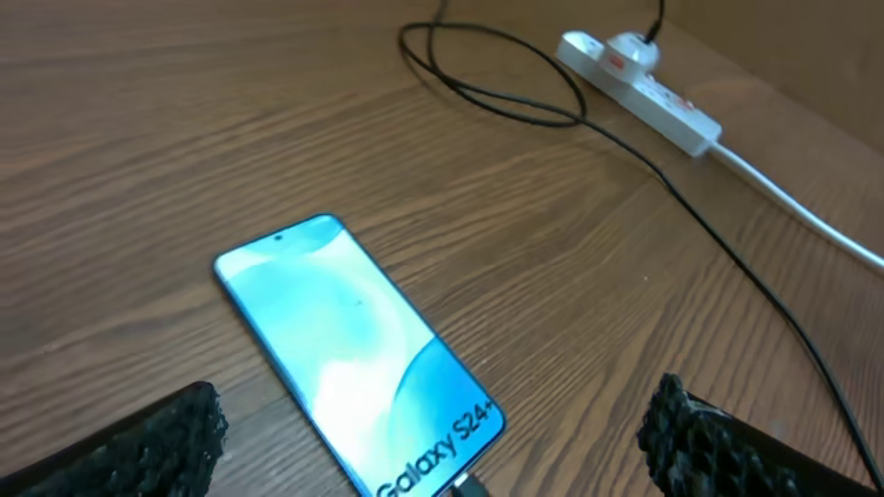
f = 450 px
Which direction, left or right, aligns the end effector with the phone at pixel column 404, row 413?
The answer is left.
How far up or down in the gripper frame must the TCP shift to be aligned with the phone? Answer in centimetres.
8.7 cm down relative to the gripper axis.
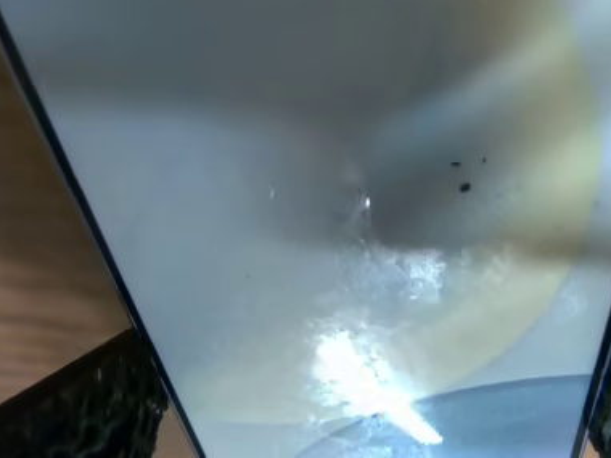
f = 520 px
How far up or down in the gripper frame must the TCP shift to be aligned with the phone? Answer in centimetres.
5.6 cm up relative to the gripper axis.
